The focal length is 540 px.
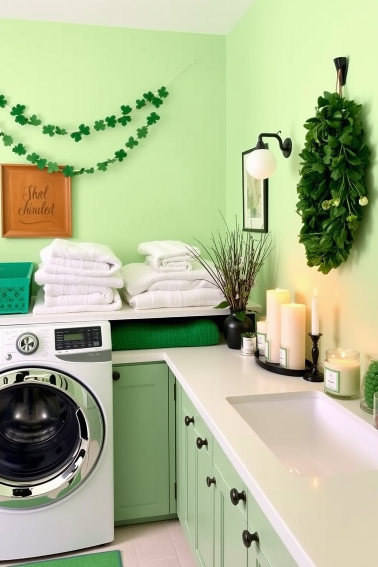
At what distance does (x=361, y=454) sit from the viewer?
160 cm

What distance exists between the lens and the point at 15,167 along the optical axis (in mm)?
2928

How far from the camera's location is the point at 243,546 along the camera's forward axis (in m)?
1.49

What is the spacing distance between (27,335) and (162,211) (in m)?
1.23

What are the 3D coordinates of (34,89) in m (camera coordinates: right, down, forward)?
(-0.84, -1.06, 2.93)

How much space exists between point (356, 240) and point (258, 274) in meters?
1.00

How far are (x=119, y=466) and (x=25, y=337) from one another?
0.78 m

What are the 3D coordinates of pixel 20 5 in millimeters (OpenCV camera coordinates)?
(-845, -1397, 2701)

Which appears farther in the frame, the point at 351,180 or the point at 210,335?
the point at 210,335

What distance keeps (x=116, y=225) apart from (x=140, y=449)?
1.27 meters

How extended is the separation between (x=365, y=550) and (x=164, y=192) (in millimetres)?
2412

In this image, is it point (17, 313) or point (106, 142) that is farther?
point (106, 142)

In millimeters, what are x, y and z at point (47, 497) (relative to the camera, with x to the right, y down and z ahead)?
(-602, 913, 2293)

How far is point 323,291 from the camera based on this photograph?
6.94 ft

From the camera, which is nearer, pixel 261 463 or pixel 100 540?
pixel 261 463

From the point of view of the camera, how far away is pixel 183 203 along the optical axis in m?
3.17

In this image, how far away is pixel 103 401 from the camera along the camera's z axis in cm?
231

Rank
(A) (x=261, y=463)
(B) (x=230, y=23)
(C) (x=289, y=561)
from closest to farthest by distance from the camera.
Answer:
(C) (x=289, y=561), (A) (x=261, y=463), (B) (x=230, y=23)

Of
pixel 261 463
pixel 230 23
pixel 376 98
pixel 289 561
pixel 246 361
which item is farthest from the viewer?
pixel 230 23

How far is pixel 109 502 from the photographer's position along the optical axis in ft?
7.86

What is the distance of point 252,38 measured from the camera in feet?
8.98

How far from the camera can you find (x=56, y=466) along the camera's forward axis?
92.5 inches

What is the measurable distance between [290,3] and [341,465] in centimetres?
185
